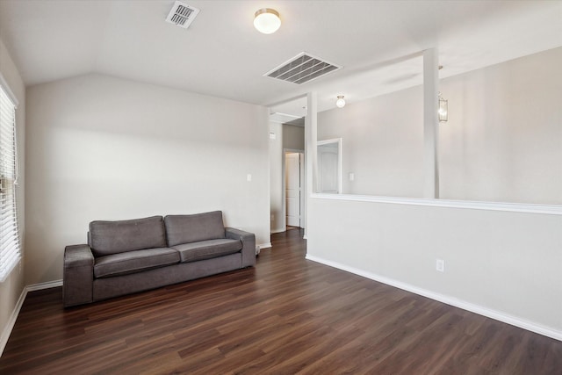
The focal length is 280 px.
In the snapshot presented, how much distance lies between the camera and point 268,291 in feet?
10.3

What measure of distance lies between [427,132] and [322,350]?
8.03ft

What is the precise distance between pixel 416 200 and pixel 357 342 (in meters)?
1.68

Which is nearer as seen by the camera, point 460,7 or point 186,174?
point 460,7

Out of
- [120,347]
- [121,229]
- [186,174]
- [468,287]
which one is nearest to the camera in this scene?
[120,347]

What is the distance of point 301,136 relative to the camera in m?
7.05

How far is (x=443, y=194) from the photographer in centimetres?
401

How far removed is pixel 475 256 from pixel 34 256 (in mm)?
4622

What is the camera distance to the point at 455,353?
2.01 meters

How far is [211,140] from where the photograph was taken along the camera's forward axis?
4438 millimetres

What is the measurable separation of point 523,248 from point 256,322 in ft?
7.80

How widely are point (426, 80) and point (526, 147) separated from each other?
4.95ft

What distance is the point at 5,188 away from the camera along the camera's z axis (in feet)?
7.55

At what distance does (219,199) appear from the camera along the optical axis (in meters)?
4.54

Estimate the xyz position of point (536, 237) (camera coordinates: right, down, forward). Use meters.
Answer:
(2.12, 0.42, 2.32)

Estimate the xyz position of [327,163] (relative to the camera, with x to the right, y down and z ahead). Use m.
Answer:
(1.05, -0.53, 6.24)

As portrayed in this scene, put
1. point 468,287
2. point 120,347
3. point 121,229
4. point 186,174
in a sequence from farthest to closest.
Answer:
point 186,174, point 121,229, point 468,287, point 120,347

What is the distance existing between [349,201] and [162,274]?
2.52 meters

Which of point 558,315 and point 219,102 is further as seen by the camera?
point 219,102

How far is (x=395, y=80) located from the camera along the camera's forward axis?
13.1 ft

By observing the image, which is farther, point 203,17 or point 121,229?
point 121,229

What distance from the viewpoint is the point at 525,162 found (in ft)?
10.8

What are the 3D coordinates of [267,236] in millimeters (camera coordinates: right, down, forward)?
(-253, 915, 5180)
